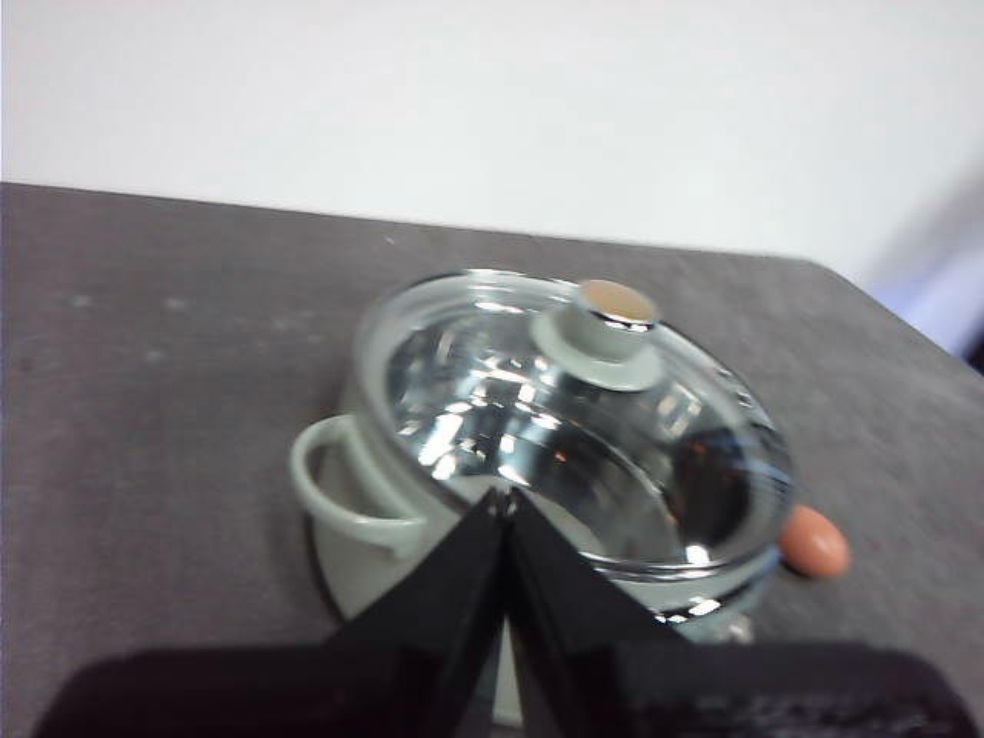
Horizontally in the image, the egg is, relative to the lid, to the right.
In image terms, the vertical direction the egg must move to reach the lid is up.
